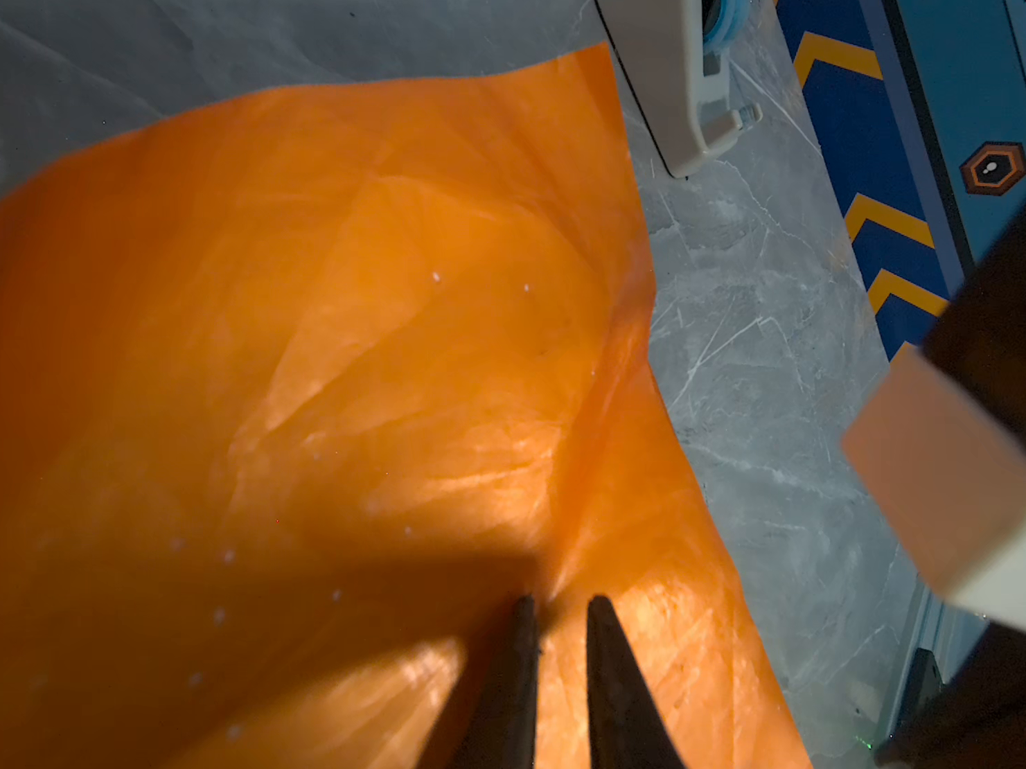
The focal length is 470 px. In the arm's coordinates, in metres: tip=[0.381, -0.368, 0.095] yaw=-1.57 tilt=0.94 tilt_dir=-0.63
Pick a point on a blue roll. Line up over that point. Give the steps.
Blue roll: pixel (738, 1)
Going straight down, the gripper lands at: (566, 622)
Offset right in the picture: about 0.129 m
Offset up in the picture: about 0.256 m
Picture right, in the arm's axes = (cos(yaw), sin(yaw)) = (cos(-1.57), sin(-1.57)) = (0.001, -1.000)
Picture up, in the arm's axes = (-sin(yaw), cos(yaw)) = (1.000, 0.001)
Move = offset right * picture right + offset up * picture up = 0.129 * (0.001, -1.000) + 0.256 * (1.000, 0.001) = (0.256, -0.129) m
Target = tip + move = (0.381, -0.368) + (0.256, -0.129) = (0.637, -0.497) m
Distance to move = sqrt(0.256^2 + (-0.129)^2) = 0.287 m
Lined up already (within 0.02 m)? 0.287 >= 0.02, so no
